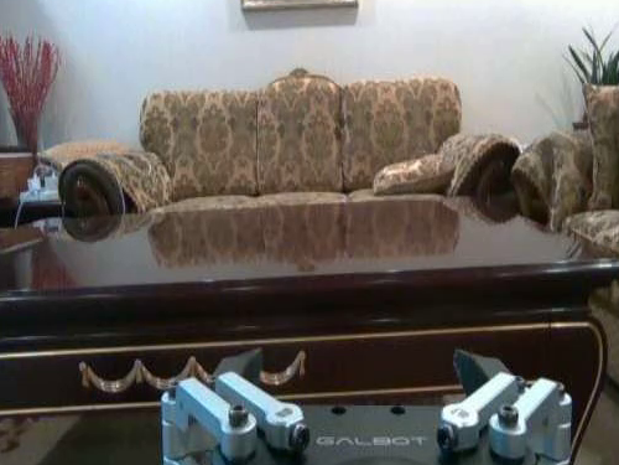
How far away does the spot at pixel (402, 275) sit from the point where this was shot, in cm?
Answer: 79.5 cm
How far into the scene is the spot at pixel (375, 122), counting from the camera, in cm?
Answer: 249.5 cm
Need to know the nearer one: the spot at pixel (506, 262) or the spot at pixel (292, 101).
Answer: the spot at pixel (506, 262)
How far would I have to move to get from the spot at pixel (239, 137) to the spot at pixel (292, 101) in a straight line, in cm?
Answer: 37.8 cm
Give me the depth of the spot at pixel (239, 137). In cm, please.
Answer: 258.5 cm
Give the depth of the spot at pixel (113, 268) relative to the camera. In cm, please.
Answer: 94.7 cm
